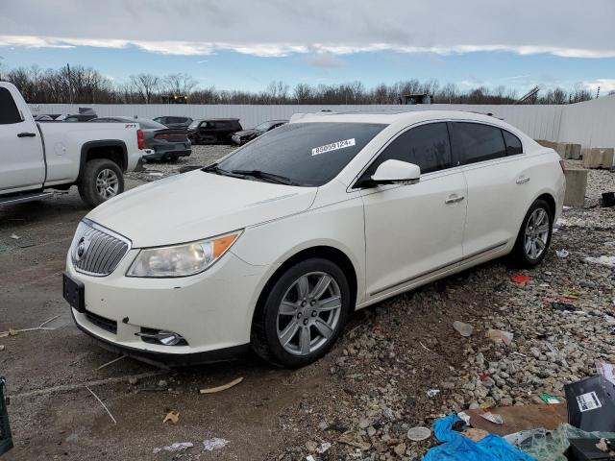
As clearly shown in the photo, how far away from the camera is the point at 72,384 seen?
10.5 ft

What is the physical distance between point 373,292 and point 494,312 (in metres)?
1.31

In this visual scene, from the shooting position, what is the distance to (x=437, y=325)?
4012 mm

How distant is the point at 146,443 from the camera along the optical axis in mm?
2650

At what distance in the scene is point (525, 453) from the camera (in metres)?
2.34

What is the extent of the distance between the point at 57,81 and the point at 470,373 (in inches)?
2418

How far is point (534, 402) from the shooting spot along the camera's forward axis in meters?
3.00

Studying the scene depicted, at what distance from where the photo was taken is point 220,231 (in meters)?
2.90

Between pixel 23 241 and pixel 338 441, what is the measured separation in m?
5.75

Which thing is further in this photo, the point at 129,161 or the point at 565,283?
the point at 129,161

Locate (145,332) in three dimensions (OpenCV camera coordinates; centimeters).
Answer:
(-94, 60, 292)

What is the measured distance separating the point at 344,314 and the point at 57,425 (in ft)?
6.09

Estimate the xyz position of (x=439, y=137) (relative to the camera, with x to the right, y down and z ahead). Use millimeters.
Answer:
(1118, -785, 4242)

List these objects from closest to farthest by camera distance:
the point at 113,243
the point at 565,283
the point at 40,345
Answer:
the point at 113,243 → the point at 40,345 → the point at 565,283

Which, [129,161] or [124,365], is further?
[129,161]

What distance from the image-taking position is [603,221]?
307 inches

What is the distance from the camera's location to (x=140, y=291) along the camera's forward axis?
9.26 feet

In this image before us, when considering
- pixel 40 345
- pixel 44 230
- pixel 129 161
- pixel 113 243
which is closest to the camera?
pixel 113 243

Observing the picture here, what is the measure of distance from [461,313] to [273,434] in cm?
218

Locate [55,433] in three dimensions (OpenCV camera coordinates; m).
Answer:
(-1.38, 1.11, 2.74)

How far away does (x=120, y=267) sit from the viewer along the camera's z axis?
2.93 metres

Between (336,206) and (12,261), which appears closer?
(336,206)

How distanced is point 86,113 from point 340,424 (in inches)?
653
